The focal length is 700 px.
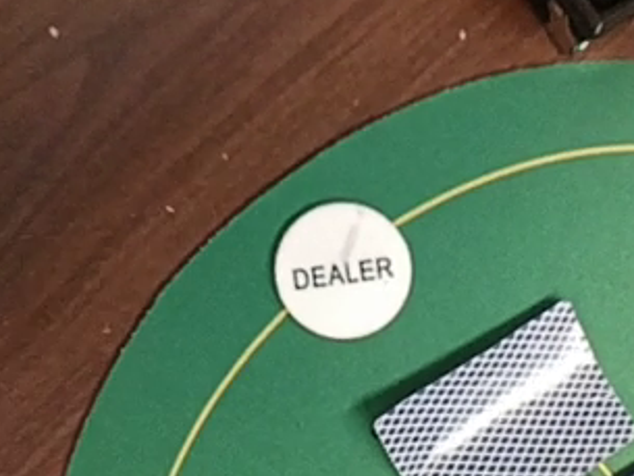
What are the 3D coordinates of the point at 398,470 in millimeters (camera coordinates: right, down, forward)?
(27, 82, 236)

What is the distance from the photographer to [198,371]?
240 millimetres

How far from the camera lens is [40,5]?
0.832 feet

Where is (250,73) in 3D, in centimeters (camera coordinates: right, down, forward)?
(-2.5, -6.1, 25.4)

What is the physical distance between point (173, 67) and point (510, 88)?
12.8 cm

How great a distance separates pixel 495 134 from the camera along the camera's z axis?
9.98 inches

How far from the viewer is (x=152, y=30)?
0.254 m

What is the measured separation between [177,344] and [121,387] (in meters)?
0.026

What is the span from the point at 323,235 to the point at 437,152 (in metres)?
0.052

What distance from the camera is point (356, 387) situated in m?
0.242

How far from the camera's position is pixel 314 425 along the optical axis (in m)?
0.240

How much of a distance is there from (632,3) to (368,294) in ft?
0.475

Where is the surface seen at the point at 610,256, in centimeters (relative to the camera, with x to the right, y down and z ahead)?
(11.2, 0.9, 25.1)

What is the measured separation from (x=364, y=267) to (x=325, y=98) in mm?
64

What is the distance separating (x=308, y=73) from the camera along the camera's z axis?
255mm

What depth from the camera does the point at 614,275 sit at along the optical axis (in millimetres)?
250

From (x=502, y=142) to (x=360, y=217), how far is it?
6.1 centimetres

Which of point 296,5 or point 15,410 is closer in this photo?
point 15,410

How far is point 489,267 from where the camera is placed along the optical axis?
0.815 feet
